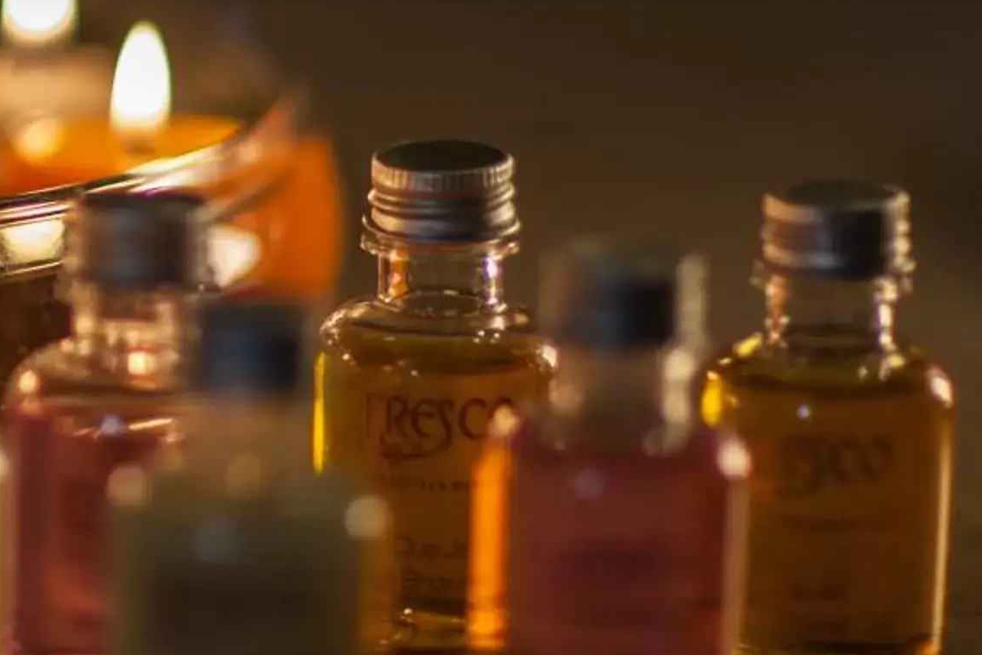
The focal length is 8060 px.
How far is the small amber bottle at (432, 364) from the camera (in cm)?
98.9
